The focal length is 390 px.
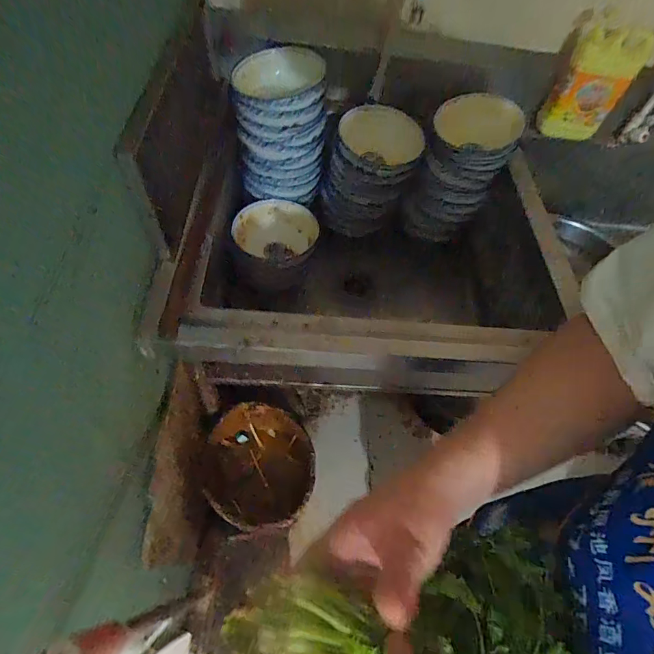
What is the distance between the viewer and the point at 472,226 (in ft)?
3.44

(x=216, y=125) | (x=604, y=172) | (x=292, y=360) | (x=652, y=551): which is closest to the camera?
(x=652, y=551)

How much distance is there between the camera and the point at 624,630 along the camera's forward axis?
24.7 cm

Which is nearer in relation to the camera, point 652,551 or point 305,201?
point 652,551

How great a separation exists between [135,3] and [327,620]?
88.5 cm

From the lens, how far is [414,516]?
0.28 metres

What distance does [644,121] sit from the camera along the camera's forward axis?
989 mm

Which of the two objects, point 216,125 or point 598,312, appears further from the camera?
point 216,125

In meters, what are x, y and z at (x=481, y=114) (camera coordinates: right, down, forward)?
(0.393, -0.541, 0.996)

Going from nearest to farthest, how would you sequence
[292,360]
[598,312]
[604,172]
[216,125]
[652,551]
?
[652,551] → [598,312] → [292,360] → [216,125] → [604,172]

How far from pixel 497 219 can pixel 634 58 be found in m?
0.43

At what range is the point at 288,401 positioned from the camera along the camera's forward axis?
130.8 cm

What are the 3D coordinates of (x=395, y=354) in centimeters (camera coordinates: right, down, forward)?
(10.9, 4.4, 62.5)

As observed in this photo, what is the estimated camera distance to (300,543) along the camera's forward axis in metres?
1.15

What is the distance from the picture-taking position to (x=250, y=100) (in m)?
0.75

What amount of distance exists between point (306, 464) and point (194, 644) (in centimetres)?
47.6

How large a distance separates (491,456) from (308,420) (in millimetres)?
1040

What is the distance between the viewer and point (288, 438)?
3.762ft

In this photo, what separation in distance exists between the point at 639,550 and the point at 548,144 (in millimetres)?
1042

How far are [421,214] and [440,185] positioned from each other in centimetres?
9.7

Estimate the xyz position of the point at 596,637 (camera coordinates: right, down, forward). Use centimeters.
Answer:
(18.4, 21.2, 26.6)

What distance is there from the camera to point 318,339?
0.62 m

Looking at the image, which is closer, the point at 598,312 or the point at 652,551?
the point at 652,551
